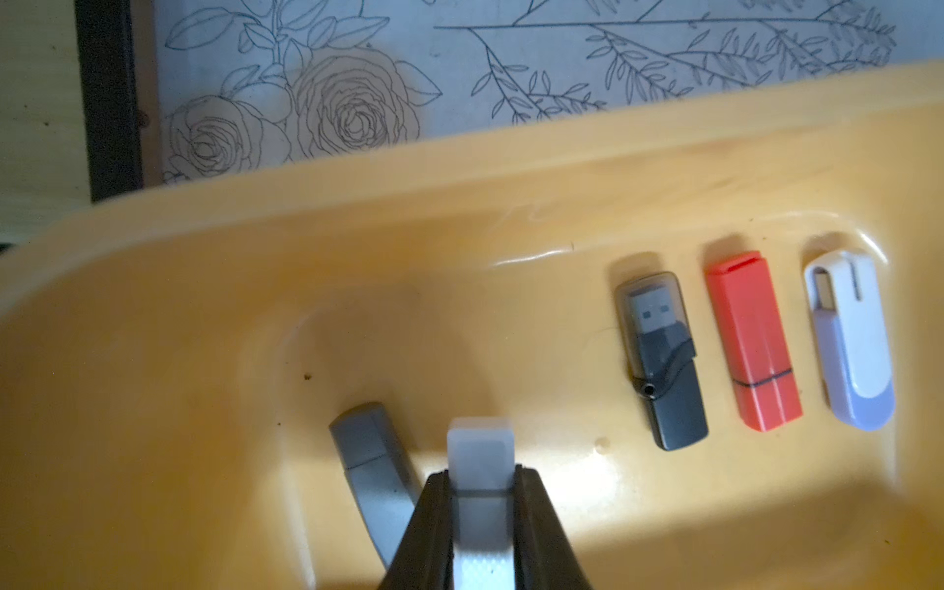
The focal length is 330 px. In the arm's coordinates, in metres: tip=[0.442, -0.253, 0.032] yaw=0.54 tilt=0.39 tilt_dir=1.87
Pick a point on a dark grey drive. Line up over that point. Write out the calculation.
Dark grey drive: pixel (664, 367)
Spot straight below the gripper: (474, 481)
Error right in the picture ≈ 0.061 m
Error up in the picture ≈ 0.028 m
Picture right, in the arm's axes = (cos(yaw), sin(yaw)) = (cos(0.54), sin(0.54)) = (0.858, 0.514)
Picture up, in the arm's axes = (-sin(yaw), cos(yaw)) = (-0.514, 0.858)
Move = error right * picture right + error up * picture up = 0.061 * (0.858, 0.514) + 0.028 * (-0.514, 0.858) = (0.038, 0.055) m
New position = tip + move = (0.442, -0.253) + (0.038, 0.055) = (0.480, -0.198) m
Distance to move = sqrt(0.038^2 + 0.055^2) = 0.067 m
Lined up to begin with (within 0.02 m)? 0.067 >= 0.02, so no
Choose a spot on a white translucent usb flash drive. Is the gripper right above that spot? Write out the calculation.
White translucent usb flash drive: pixel (480, 449)
Spot straight below the gripper: (474, 481)
Error right in the picture ≈ 0.001 m
Error up in the picture ≈ 0.013 m
Picture right, in the arm's axes = (cos(yaw), sin(yaw)) = (cos(0.54), sin(0.54)) = (0.858, 0.514)
Picture up, in the arm's axes = (-sin(yaw), cos(yaw)) = (-0.514, 0.858)
Move = error right * picture right + error up * picture up = 0.001 * (0.858, 0.514) + 0.013 * (-0.514, 0.858) = (-0.006, 0.012) m
New position = tip + move = (0.442, -0.253) + (-0.006, 0.012) = (0.436, -0.241) m
Distance to move = sqrt((-0.006)^2 + 0.012^2) = 0.013 m
Lined up (within 0.02 m)? 0.013 < 0.02, so yes
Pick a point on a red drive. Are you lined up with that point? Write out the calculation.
Red drive: pixel (752, 343)
Spot straight below the gripper: (474, 481)
Error right in the picture ≈ 0.089 m
Error up in the picture ≈ 0.034 m
Picture right, in the arm's axes = (cos(yaw), sin(yaw)) = (cos(0.54), sin(0.54)) = (0.858, 0.514)
Picture up, in the arm's axes = (-sin(yaw), cos(yaw)) = (-0.514, 0.858)
Move = error right * picture right + error up * picture up = 0.089 * (0.858, 0.514) + 0.034 * (-0.514, 0.858) = (0.059, 0.075) m
New position = tip + move = (0.442, -0.253) + (0.059, 0.075) = (0.501, -0.178) m
Distance to move = sqrt(0.059^2 + 0.075^2) = 0.095 m
Lined up (within 0.02 m)? 0.095 >= 0.02, so no
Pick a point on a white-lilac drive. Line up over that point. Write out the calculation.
White-lilac drive: pixel (851, 337)
Spot straight below the gripper: (474, 481)
Error right in the picture ≈ 0.122 m
Error up in the picture ≈ 0.036 m
Picture right, in the arm's axes = (cos(yaw), sin(yaw)) = (cos(0.54), sin(0.54)) = (0.858, 0.514)
Picture up, in the arm's axes = (-sin(yaw), cos(yaw)) = (-0.514, 0.858)
Move = error right * picture right + error up * picture up = 0.122 * (0.858, 0.514) + 0.036 * (-0.514, 0.858) = (0.086, 0.094) m
New position = tip + move = (0.442, -0.253) + (0.086, 0.094) = (0.528, -0.159) m
Distance to move = sqrt(0.086^2 + 0.094^2) = 0.127 m
Lined up to begin with (within 0.02 m)? 0.127 >= 0.02, so no
